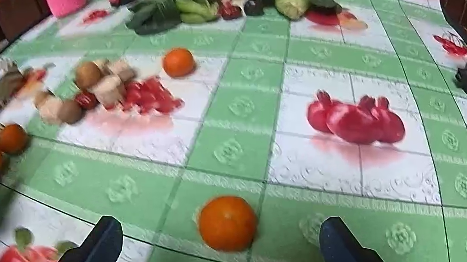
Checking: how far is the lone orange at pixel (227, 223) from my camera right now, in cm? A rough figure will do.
15

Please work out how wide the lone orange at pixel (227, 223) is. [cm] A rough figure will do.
3

